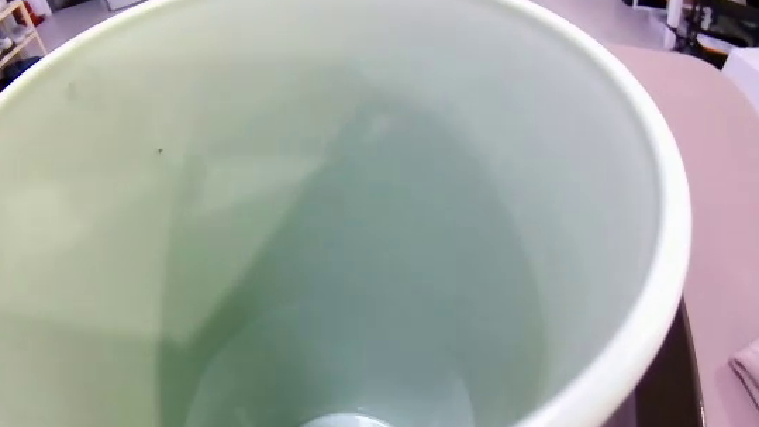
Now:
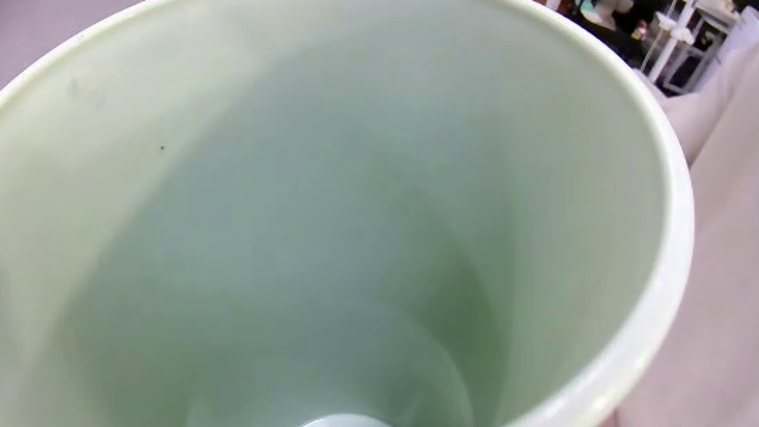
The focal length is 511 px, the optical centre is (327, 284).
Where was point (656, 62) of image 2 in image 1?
out of view
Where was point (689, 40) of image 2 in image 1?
out of view
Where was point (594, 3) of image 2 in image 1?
out of view
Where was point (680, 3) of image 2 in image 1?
out of view
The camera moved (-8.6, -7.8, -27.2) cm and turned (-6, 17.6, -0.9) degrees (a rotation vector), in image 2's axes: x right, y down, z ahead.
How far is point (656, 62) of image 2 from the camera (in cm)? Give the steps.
Same point in image 1: out of view, so can't triangulate
Depth: about 215.0 cm
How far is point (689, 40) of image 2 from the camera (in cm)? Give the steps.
Same point in image 1: out of view, so can't triangulate
Depth: about 196.9 cm
